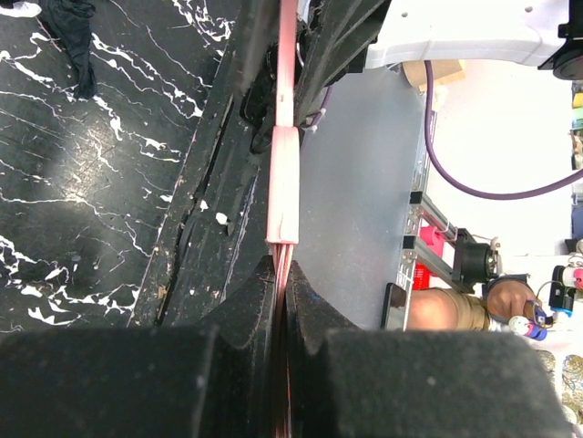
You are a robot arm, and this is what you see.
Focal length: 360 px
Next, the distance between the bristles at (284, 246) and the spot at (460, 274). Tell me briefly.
Looks like 38.3 inches.
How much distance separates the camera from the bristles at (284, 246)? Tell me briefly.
4.6 inches.
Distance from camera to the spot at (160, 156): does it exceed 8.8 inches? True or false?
True
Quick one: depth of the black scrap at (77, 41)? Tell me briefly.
That's 11.7 inches.
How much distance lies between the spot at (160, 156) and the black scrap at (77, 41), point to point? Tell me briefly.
approx 4.7 inches
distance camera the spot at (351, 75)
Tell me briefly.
Around 24.9 inches.
